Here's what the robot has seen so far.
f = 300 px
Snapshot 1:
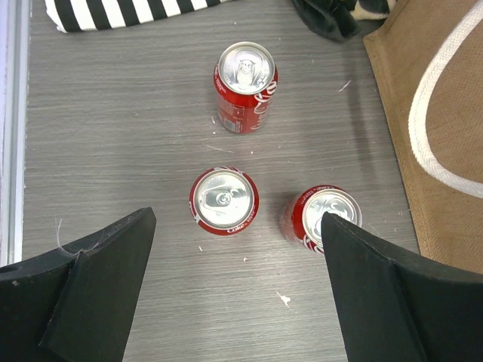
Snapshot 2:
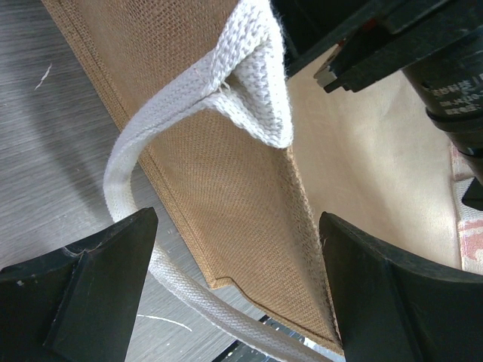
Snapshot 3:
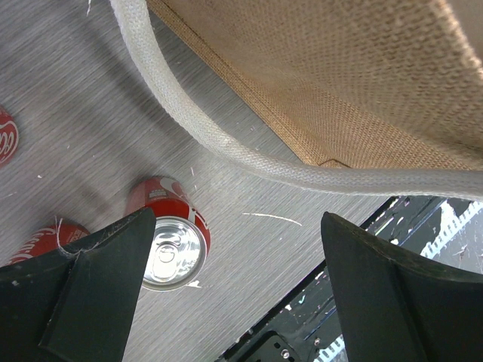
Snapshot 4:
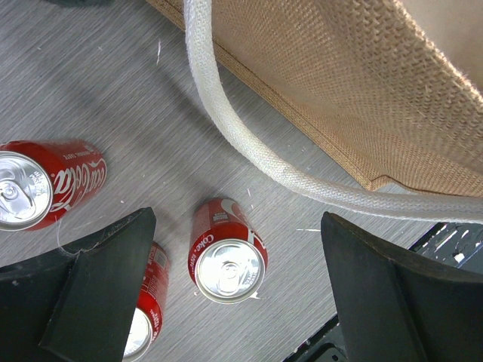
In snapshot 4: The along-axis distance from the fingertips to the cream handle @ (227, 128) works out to 5 centimeters.
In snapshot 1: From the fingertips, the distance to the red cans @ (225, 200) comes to 11 centimeters.
